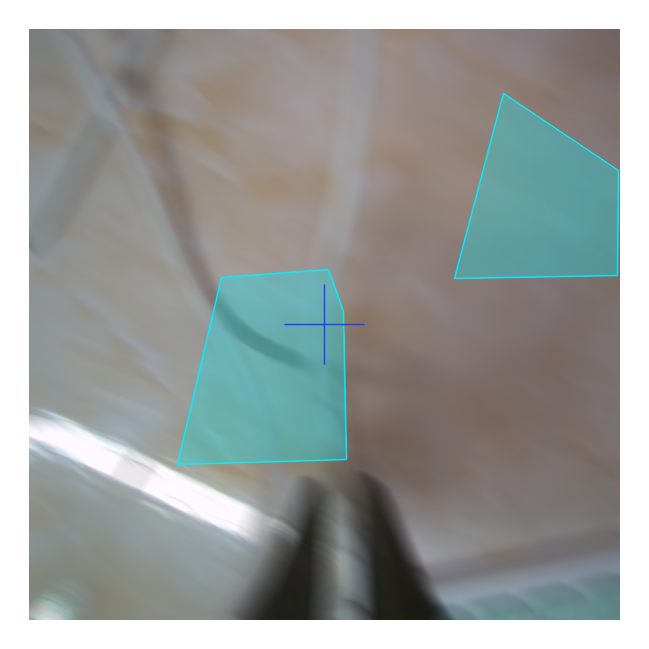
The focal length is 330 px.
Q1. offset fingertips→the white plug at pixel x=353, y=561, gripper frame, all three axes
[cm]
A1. right by 0.3, then down by 2.6, then back by 0.1

